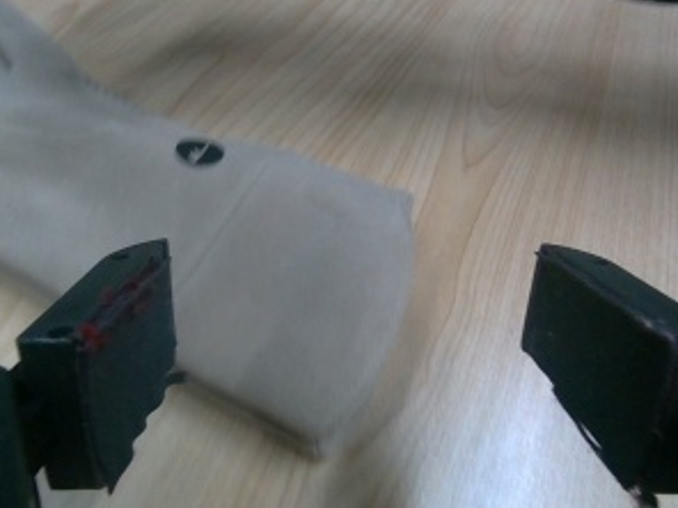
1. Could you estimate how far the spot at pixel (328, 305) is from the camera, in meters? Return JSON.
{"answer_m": 0.161}
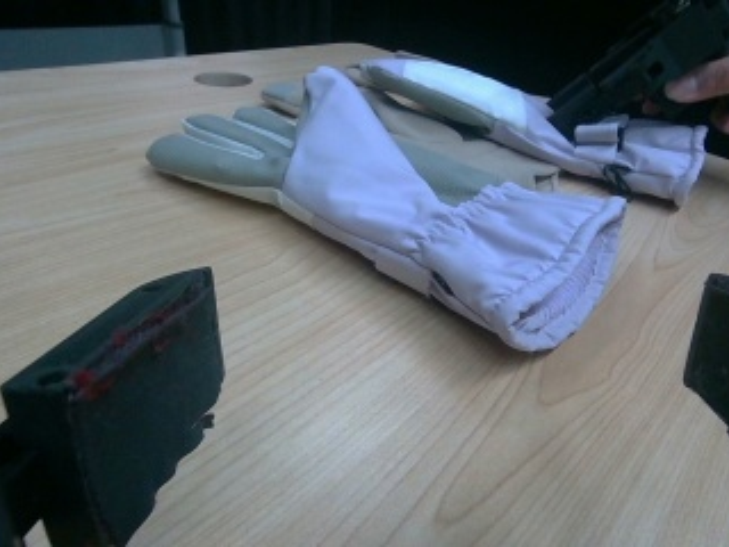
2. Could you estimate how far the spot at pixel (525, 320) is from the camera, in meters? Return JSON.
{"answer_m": 0.175}
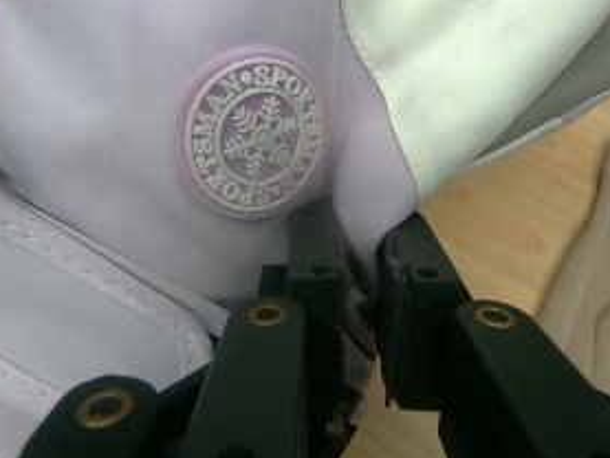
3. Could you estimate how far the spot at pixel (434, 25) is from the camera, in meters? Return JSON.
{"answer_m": 0.089}
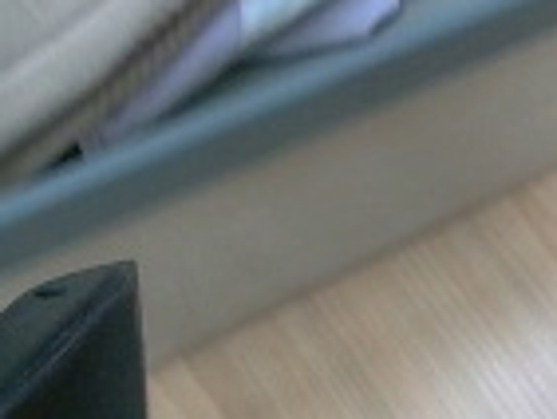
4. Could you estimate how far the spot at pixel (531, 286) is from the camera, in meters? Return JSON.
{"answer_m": 0.226}
